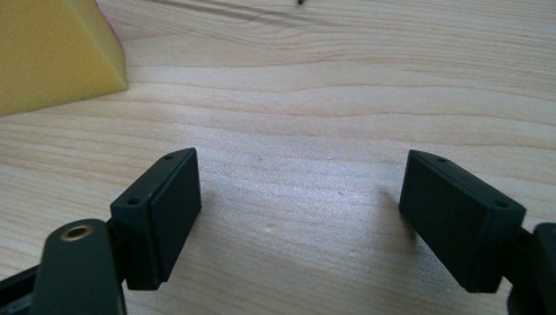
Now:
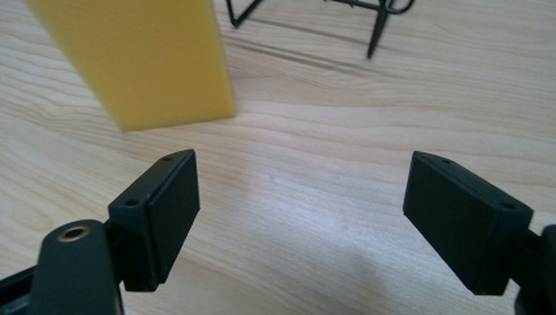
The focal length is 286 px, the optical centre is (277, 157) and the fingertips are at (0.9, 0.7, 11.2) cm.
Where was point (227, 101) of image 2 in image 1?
[113, 77]
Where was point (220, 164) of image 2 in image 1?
[105, 156]
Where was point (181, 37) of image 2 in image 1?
out of view
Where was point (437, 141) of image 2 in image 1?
[383, 101]
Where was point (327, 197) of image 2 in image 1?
[246, 187]
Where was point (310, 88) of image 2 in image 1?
[226, 46]
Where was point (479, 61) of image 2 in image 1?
[428, 1]
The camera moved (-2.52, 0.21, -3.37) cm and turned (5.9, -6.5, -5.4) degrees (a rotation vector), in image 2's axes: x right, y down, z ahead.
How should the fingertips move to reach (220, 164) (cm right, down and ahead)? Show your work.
Match in image 1: (105, 156)
Lens distortion: small
Without the rotation = (105, 156) rotated by (-5.9, 6.5, 5.4) degrees = (146, 171)
Disparity in x = 146 − 220 = -74 px
Pixels from centre = 146 − 277 = -131 px
Depth = (focal length × move right − pixels from centre × move ahead) ÷ disparity = (286 × (-2.52) − (-131) × (-3.37)) ÷ (-74) = (-720.72 − 441.47) ÷ (-74) = -1162.19 ÷ (-74) = 15.7 cm
Right of the camera = (x − centre x) × depth ÷ focal length = (220 − 277) × 15.7 ÷ 286 = -3.1 cm
Down from the camera = (y − centre y) × depth ÷ focal length = (164 − 157) × 15.7 ÷ 286 = 0.4 cm
From the fingertips = (right, down, depth) − fingertips = (-3.1, 0.4, 15.7) − (0.9, 0.7, 11.2) = (-4.0, -0.3, 4.5) cm
If I closed now, would that point be between the fingertips? no
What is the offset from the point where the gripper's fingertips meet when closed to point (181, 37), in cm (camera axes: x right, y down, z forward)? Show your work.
Match in image 1: out of view, so can't triangulate
Estimated depth ≈ 12.5 cm
Right of the camera = (x − centre x) × depth ÷ focal length = (181 − 277) × 12.5 ÷ 286 = -4.2 cm
Down from the camera = (y − centre y) × depth ÷ focal length = (37 − 157) × 12.5 ÷ 286 = -5.2 cm
From the fingertips = (right, down, depth) − fingertips = (-4.2, -5.2, 12.5) − (0.9, 0.7, 11.2) = (-5.1, -5.9, 1.3) cm
If I closed now, would that point be between the fingertips? no
